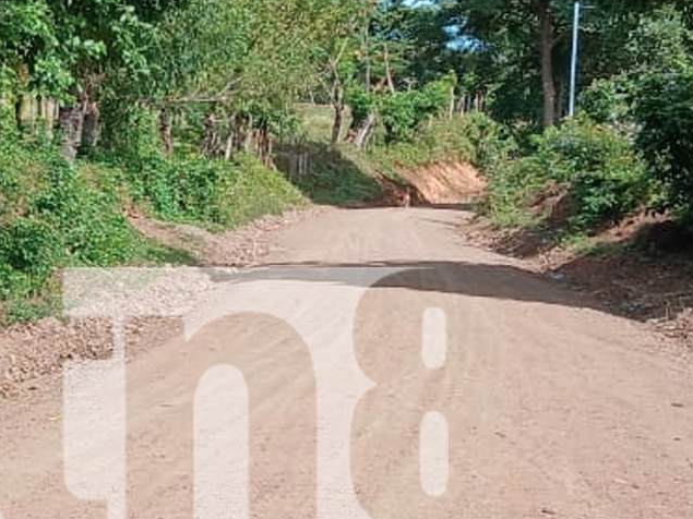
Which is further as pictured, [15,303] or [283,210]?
[283,210]

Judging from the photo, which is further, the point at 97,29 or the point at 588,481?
the point at 97,29

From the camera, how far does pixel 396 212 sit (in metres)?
41.7

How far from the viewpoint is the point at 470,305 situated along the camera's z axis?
50.9 ft

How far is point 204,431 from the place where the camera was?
867cm

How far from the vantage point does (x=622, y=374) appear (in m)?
11.2

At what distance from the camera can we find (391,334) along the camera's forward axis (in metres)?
13.1

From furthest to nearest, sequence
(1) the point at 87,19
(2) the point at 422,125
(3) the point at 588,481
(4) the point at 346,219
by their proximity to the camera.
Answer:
1. (2) the point at 422,125
2. (4) the point at 346,219
3. (1) the point at 87,19
4. (3) the point at 588,481

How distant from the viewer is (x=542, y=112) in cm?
4520

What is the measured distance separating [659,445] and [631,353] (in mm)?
4187

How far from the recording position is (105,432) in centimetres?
869

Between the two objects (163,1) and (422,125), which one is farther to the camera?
(422,125)

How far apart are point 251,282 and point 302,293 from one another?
5.63 ft

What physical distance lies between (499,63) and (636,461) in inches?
1627

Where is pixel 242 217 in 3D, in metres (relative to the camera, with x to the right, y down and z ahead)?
(-2.46, -1.01, 30.65)

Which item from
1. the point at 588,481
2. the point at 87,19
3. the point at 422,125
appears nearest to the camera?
the point at 588,481

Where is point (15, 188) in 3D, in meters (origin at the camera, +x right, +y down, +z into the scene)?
(-4.32, -0.95, 17.05)

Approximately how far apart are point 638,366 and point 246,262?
12.4 meters

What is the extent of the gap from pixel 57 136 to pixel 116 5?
755 centimetres

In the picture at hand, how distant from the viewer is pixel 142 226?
24.1 meters

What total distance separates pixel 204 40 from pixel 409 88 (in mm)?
43125

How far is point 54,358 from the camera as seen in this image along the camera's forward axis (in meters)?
11.9

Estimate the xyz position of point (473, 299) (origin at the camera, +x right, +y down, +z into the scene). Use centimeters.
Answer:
(163, 51, 1621)
